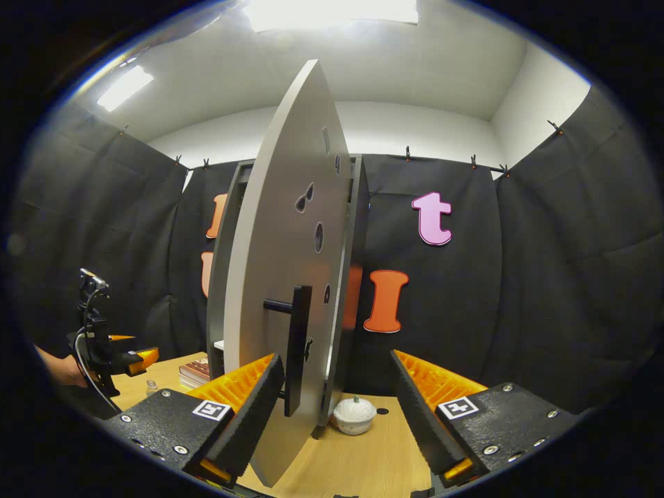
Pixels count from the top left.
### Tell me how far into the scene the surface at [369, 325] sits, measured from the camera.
92.0 cm

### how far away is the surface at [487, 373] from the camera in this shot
71.4 cm

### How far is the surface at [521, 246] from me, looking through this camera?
73.9 cm

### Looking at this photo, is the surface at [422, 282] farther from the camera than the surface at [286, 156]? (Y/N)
Y

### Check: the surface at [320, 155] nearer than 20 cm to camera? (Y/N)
N

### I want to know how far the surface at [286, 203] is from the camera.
22.3 cm

